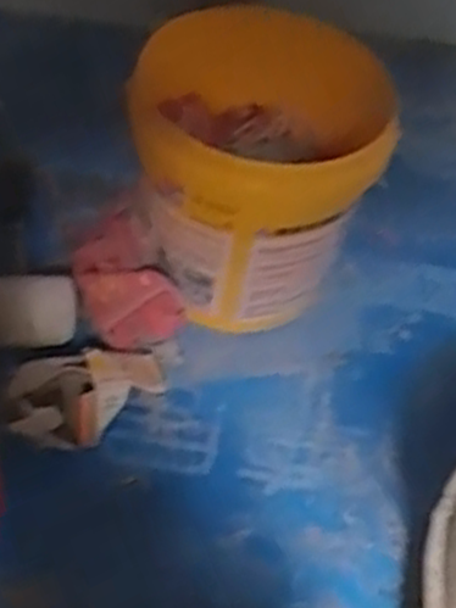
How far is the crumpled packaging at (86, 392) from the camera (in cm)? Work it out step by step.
Edge pixels: (6, 421), (167, 385)
Real size ≈ 15.4 cm
Size in pixels = sqrt((167 - 6)^2 + (421 - 385)^2) = 165 px
Focal length ≈ 920 px
Distance = focal length * real size / size in pixels = 920 * 15.4 / 165 = 85.9 cm
